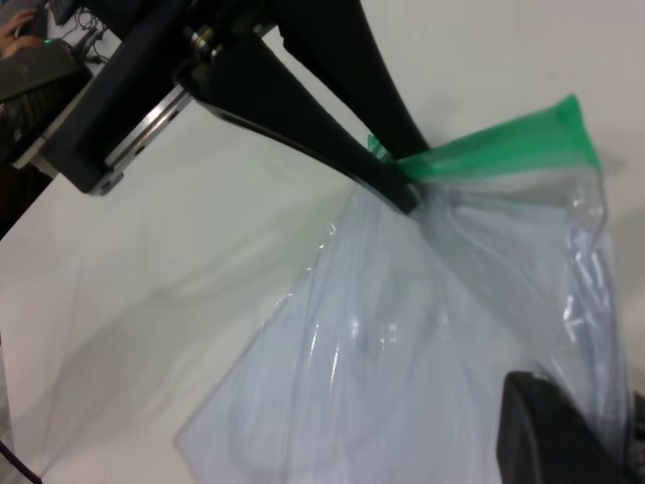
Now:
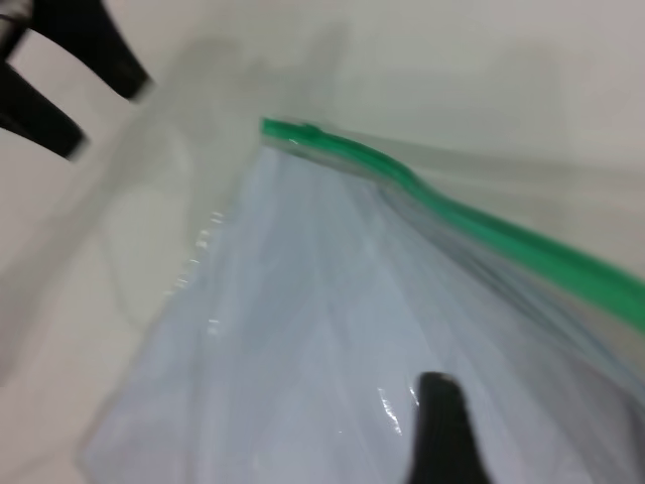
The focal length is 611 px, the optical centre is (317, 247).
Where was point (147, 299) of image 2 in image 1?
[264, 301]
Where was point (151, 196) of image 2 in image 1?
[281, 203]
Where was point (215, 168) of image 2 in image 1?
[349, 187]
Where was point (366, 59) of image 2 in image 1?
[526, 105]
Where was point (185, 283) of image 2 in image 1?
[305, 293]
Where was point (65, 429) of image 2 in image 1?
[164, 409]
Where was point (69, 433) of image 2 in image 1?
[168, 413]
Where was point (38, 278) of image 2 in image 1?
[158, 261]
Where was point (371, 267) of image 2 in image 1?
[507, 313]
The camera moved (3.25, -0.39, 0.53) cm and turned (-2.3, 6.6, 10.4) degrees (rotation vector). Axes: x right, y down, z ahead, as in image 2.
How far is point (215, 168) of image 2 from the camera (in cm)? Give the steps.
Same point in image 1: (349, 187)
Lens distortion: small
Corrected for the turn = (349, 187) rotated by (2.3, -6.6, -10.4) degrees = (265, 164)
Shift in x = 265 − 215 = 50 px
Pixels from centre = 265 − 317 = -52 px
Depth = (focal length × move right − pixels from centre × move ahead) / shift = (611 × 3.25 − (-52) × 0.53) / 50 = (1985.75 − (-27.56)) / 50 = 2013.31 / 50 = 40.3 cm
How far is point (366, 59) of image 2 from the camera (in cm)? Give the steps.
Same point in image 1: (526, 105)
Lens distortion: small
Corrected for the turn = (526, 105) rotated by (2.3, -6.6, -10.4) degrees = (422, 55)
Shift in x = 422 − 366 = 56 px
Pixels from centre = 422 − 317 = 105 px
Depth = (focal length × move right − pixels from centre × move ahead) / shift = (611 × 3.25 − 105 × 0.53) / 56 = (1985.75 − 55.65) / 56 = 1930.1 / 56 = 34.5 cm
